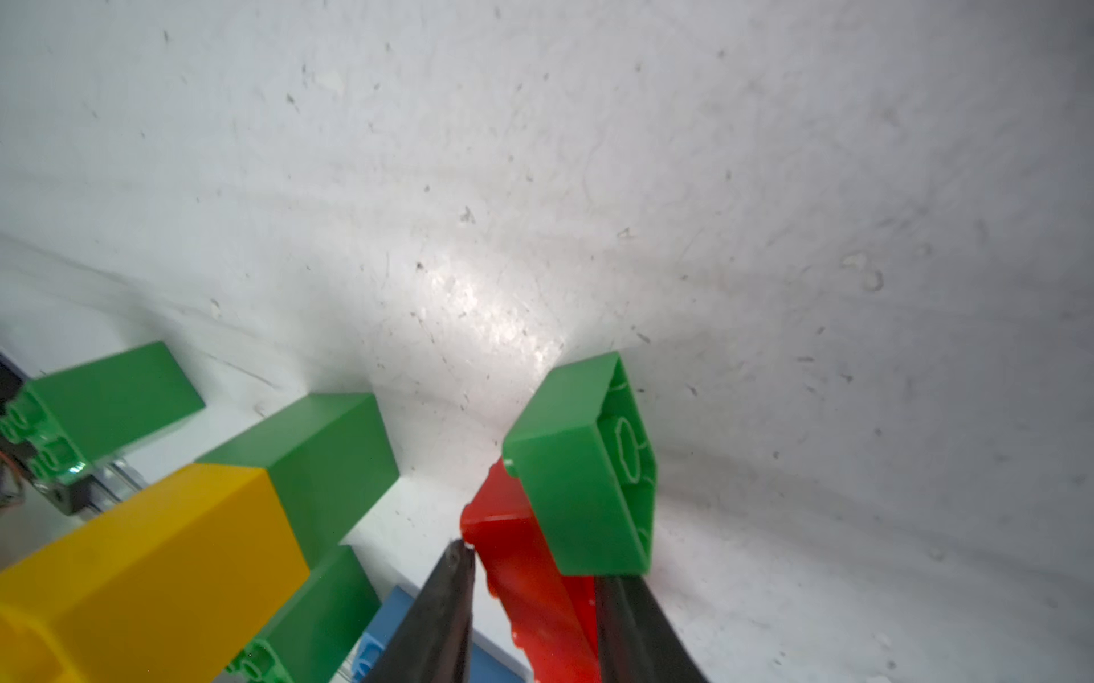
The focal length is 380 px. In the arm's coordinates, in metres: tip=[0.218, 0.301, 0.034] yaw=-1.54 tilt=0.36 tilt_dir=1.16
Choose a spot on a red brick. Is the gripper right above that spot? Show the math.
Red brick: at (521, 592)
Going straight down, the gripper lands at: (535, 560)
Gap right in the picture ≈ 0.000 m
Gap up in the picture ≈ 0.001 m
Picture right, in the arm's axes = (cos(yaw), sin(yaw)) = (cos(-1.54), sin(-1.54)) = (0.031, -1.000)
Picture up, in the arm's axes = (-sin(yaw), cos(yaw)) = (1.000, 0.031)
Move = gap right × picture right + gap up × picture up = 0.000 × (0.031, -1.000) + 0.001 × (1.000, 0.031) = (0.001, 0.000) m
Target = tip + move = (0.218, 0.301) + (0.001, 0.000) = (0.219, 0.301) m
Length of the move = √(0.001² + 0.000²) = 0.001 m
Lined up (within 0.02 m)? 0.001 < 0.02, so yes
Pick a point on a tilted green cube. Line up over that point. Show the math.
Tilted green cube: at (576, 473)
Going straight down, the gripper lands at: (535, 560)
Gap right in the picture ≈ 0.012 m
Gap up in the picture ≈ 0.036 m
Picture right, in the arm's axes = (cos(yaw), sin(yaw)) = (cos(-1.54), sin(-1.54)) = (0.031, -1.000)
Picture up, in the arm's axes = (-sin(yaw), cos(yaw)) = (1.000, 0.031)
Move = gap right × picture right + gap up × picture up = 0.012 × (0.031, -1.000) + 0.036 × (1.000, 0.031) = (0.036, -0.011) m
Target = tip + move = (0.218, 0.301) + (0.036, -0.011) = (0.254, 0.290) m
Length of the move = √(0.036² + (-0.011)²) = 0.038 m
Lined up already (within 0.02 m)? 0.038 ≥ 0.02, so no
